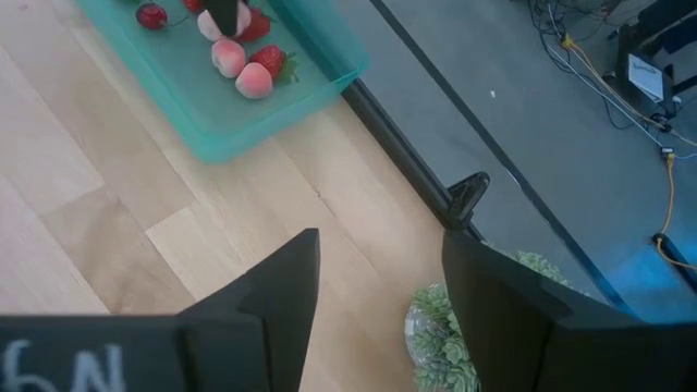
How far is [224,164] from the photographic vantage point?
319 millimetres

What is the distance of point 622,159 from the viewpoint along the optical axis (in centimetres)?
221.7

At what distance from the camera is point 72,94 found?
28.6 centimetres

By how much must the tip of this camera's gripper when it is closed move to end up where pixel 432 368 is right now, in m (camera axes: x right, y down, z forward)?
(0.055, 0.116, 0.165)

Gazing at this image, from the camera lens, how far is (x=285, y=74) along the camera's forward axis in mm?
367

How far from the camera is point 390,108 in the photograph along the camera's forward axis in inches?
61.80

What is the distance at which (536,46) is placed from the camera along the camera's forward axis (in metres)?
2.25

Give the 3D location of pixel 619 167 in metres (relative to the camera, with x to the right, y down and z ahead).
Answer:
(1.684, -0.177, 2.179)

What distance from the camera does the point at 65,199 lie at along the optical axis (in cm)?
26.1

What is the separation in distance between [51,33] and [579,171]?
231.8 cm

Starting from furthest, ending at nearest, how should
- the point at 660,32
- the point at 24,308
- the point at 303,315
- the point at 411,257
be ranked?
the point at 660,32, the point at 411,257, the point at 24,308, the point at 303,315

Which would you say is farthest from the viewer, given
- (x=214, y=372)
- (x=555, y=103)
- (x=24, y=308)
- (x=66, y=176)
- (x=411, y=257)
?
(x=555, y=103)

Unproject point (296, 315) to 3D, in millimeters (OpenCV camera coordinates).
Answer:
(-12, 28, 82)

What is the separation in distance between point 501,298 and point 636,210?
2.66 meters

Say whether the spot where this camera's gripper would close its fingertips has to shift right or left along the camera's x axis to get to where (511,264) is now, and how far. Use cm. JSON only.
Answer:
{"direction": "right", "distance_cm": 2.8}

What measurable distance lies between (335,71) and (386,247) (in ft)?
0.64

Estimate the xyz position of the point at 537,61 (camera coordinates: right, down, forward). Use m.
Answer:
(1.182, -0.838, 2.194)

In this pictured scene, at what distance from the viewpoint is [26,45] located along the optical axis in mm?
284

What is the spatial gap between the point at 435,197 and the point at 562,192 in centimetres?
182.3

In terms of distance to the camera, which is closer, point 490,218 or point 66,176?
point 66,176

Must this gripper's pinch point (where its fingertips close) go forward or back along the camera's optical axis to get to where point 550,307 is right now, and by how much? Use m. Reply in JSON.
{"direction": "back", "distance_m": 0.046}

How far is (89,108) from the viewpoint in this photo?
0.29 m

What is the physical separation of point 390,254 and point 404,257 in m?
0.02

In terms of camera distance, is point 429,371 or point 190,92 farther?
point 190,92

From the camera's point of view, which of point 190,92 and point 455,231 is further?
point 455,231

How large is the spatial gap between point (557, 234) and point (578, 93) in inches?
43.07

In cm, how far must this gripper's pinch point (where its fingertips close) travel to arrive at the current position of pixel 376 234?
25.2
